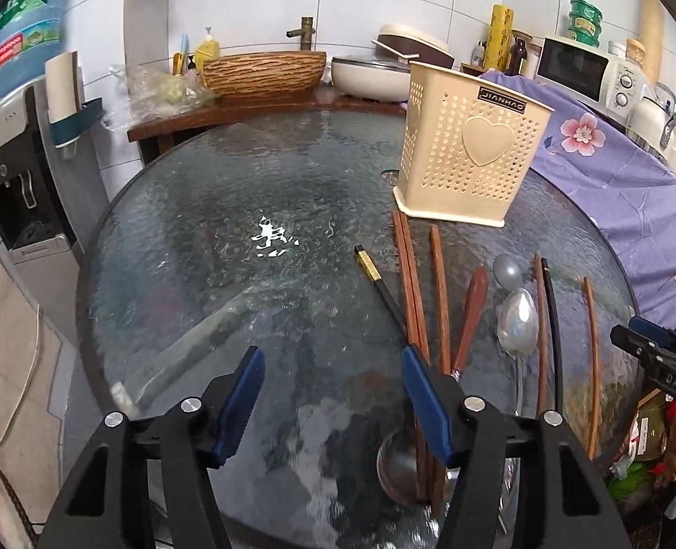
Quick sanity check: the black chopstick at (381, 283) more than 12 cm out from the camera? yes
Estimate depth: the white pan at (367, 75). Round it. 64 cm
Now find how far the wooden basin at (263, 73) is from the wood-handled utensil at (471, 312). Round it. 74 cm
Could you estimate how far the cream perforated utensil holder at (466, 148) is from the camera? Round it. 23 cm
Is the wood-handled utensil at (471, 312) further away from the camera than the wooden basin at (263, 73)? no
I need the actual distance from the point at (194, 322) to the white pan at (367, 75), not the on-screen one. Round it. 77 cm
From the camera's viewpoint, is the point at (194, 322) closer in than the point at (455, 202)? yes
